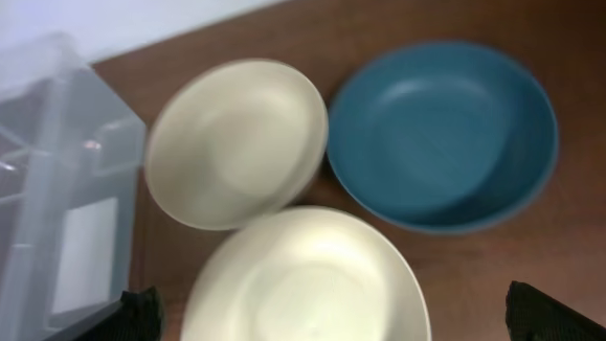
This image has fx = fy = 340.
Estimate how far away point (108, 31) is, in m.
0.51
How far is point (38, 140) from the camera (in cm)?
28.6
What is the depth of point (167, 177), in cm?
36.9
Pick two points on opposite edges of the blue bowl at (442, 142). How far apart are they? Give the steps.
Physical size ≈ 19.6 cm
Opposite edges: (329, 137), (557, 137)
Size in pixels = 557 - 329 = 228 px
